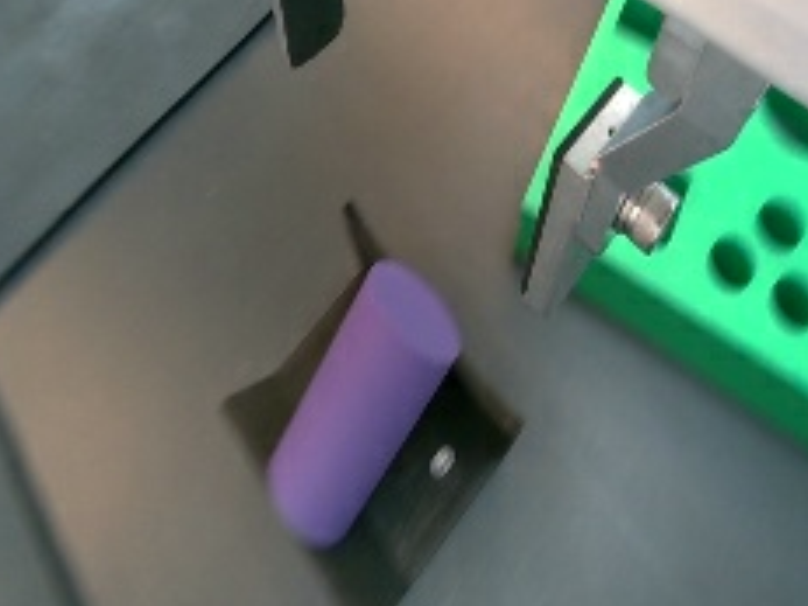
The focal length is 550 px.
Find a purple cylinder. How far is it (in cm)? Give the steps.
Position in the image: (397, 341)
Opposite edges: (311, 381), (407, 432)
Size in pixels = sqrt((407 - 311)^2 + (432 - 381)^2) = 109 px
True size ≈ 4.9 cm
Distance from the camera = focal length * true size / size in pixels = 550 * 4.9 / 109 = 24.7 cm
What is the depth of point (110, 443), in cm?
33.4
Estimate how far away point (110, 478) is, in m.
0.328
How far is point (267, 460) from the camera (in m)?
0.288
